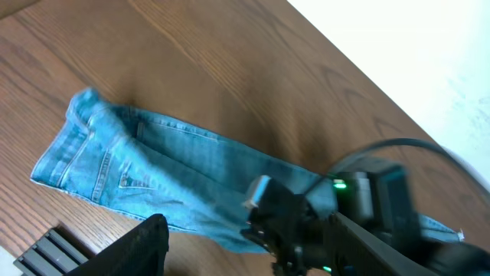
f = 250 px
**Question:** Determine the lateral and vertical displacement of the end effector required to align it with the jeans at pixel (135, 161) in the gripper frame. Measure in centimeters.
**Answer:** left by 18.6, then down by 14.5

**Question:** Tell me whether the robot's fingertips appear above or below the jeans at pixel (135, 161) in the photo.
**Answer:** below

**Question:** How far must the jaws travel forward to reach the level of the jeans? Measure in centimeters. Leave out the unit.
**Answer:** 28.4

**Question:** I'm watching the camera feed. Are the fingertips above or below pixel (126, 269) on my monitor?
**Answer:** above

